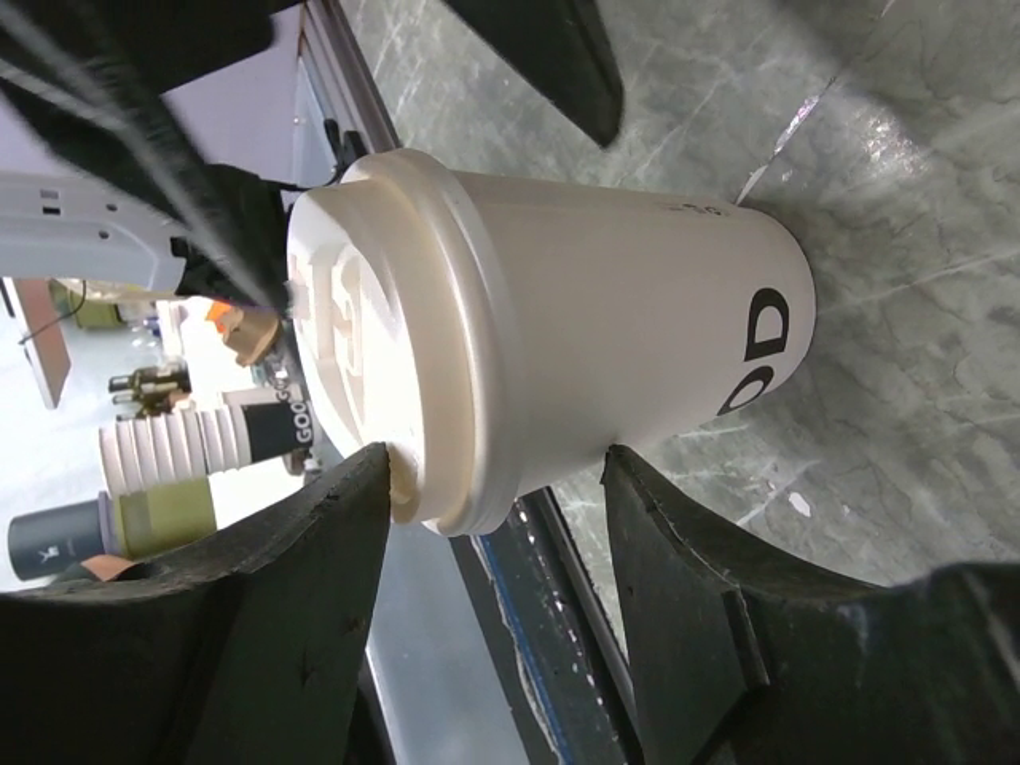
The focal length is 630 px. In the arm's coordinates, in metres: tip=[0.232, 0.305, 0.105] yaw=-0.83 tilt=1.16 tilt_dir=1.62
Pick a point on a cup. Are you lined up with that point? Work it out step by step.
Cup: pixel (501, 327)
Where the gripper would land if lowered vertically: (773, 401)
Offset right in the picture: about 0.025 m, ignoring height (the point only appears left of the landing spot because of the viewpoint)
Offset up in the picture: about 0.036 m
Picture right, in the arm's axes = (cos(yaw), sin(yaw)) = (cos(-0.83), sin(-0.83)) = (0.675, -0.738)
Picture up, in the arm's axes = (-sin(yaw), cos(yaw)) = (0.738, 0.675)
Move = offset right * picture right + offset up * picture up = 0.025 * (0.675, -0.738) + 0.036 * (0.738, 0.675) = (0.043, 0.006) m
Target = tip + move = (0.232, 0.305) + (0.043, 0.006) = (0.275, 0.311) m
Length of the move = sqrt(0.043^2 + 0.006^2) = 0.043 m
Lined up (within 0.02 m)? 0.043 >= 0.02, so no
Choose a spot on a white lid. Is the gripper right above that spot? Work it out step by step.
White lid: pixel (405, 351)
Where the gripper would land if lowered vertically: (773, 401)
Offset right in the picture: about 0.016 m, ignoring height (the point only appears left of the landing spot because of the viewpoint)
Offset up in the picture: about 0.031 m
Picture right, in the arm's axes = (cos(yaw), sin(yaw)) = (cos(-0.83), sin(-0.83)) = (0.675, -0.738)
Picture up, in the arm's axes = (-sin(yaw), cos(yaw)) = (0.738, 0.675)
Move = offset right * picture right + offset up * picture up = 0.016 * (0.675, -0.738) + 0.031 * (0.738, 0.675) = (0.034, 0.009) m
Target = tip + move = (0.232, 0.305) + (0.034, 0.009) = (0.266, 0.314) m
Length of the move = sqrt(0.034^2 + 0.009^2) = 0.035 m
Lined up (within 0.02 m)? 0.035 >= 0.02, so no
